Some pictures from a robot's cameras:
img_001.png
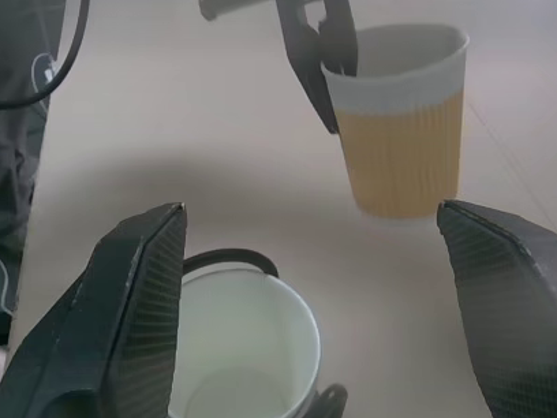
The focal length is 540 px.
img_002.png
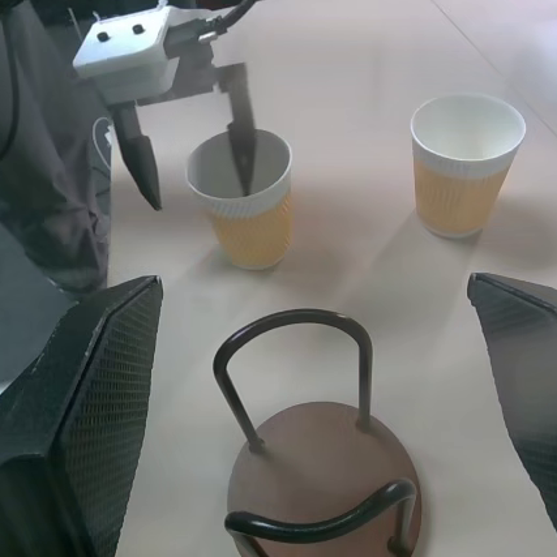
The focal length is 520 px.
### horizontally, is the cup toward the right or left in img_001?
Right.

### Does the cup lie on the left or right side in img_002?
Right.

